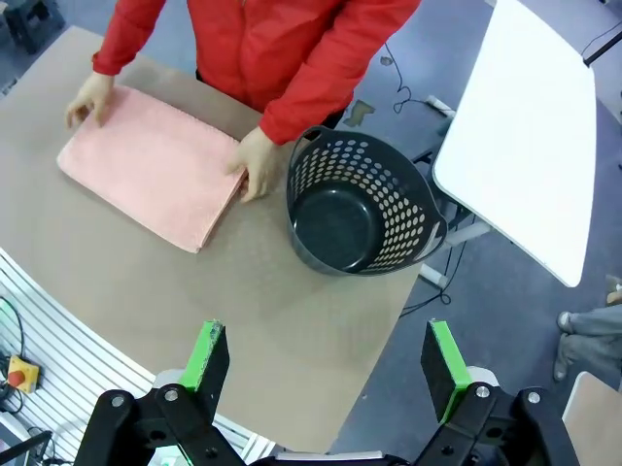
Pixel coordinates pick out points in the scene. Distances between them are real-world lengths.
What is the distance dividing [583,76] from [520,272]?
1155 millimetres

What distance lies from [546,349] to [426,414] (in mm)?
898

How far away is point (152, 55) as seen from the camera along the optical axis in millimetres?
1715

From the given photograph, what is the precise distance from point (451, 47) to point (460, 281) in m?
1.69

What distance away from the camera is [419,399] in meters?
1.56

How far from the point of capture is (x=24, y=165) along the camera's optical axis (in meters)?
0.64

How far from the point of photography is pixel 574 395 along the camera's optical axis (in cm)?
88.2

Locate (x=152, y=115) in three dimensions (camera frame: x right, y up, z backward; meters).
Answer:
(-0.366, 0.286, -0.715)

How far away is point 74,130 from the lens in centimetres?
68.4

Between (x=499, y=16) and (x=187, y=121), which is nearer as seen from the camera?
(x=187, y=121)

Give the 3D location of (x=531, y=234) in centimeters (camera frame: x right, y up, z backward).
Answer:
(61.8, 1.5, -86.0)

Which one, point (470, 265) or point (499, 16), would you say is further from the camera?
point (470, 265)

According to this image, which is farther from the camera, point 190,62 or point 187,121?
point 190,62

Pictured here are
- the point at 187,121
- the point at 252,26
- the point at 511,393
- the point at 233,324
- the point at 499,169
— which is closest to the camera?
the point at 252,26

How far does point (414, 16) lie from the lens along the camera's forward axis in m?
2.16

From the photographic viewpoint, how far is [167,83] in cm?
75.0

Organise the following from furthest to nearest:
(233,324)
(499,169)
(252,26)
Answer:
(499,169)
(233,324)
(252,26)

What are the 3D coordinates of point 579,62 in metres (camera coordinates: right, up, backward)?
(1.270, 0.840, -1.160)

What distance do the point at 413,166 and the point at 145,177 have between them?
0.54 m

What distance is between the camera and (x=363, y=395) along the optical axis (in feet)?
5.04

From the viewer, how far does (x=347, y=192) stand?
75.2cm

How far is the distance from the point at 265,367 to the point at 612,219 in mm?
2892

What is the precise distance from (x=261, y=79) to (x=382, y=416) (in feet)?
5.01
